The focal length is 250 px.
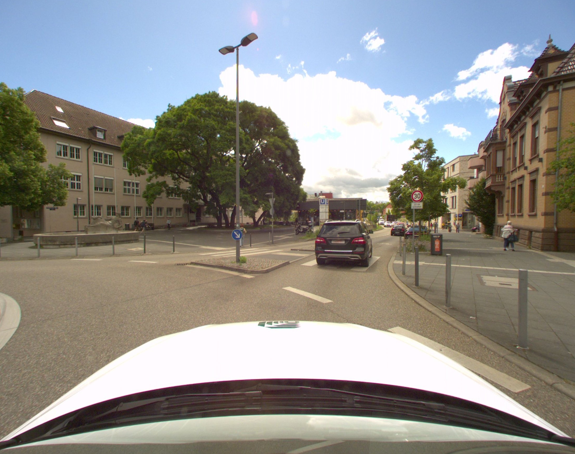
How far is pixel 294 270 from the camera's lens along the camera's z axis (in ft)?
29.2

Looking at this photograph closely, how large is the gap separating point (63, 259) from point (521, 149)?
2896cm

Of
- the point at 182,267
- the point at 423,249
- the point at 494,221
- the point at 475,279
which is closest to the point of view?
the point at 475,279

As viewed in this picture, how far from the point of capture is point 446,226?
6125 cm

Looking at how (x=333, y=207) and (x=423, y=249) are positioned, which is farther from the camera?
(x=333, y=207)

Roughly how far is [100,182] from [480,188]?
44170 mm

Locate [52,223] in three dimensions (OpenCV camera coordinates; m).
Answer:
(-26.57, -0.34, 27.14)

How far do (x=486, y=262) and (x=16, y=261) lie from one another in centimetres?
1976

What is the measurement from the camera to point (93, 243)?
15413mm

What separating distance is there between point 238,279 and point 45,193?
24290mm

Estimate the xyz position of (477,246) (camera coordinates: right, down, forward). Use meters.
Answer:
(13.15, 1.32, 18.36)

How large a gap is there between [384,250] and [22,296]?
15.5 meters

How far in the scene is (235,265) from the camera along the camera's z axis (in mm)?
9205

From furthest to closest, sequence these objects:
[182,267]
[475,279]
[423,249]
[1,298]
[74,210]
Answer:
[74,210] → [423,249] → [182,267] → [475,279] → [1,298]

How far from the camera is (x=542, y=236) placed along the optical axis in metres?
14.6

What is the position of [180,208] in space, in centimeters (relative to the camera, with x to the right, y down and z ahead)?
(-1918, -318, 4394)

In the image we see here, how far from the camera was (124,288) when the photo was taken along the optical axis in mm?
6197

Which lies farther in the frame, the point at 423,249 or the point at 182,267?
the point at 423,249

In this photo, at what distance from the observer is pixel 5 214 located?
23693 millimetres

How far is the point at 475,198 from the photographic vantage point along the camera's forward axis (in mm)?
27143

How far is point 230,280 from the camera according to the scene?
7.07 metres

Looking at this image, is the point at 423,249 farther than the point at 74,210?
No

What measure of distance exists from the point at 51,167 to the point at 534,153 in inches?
1456
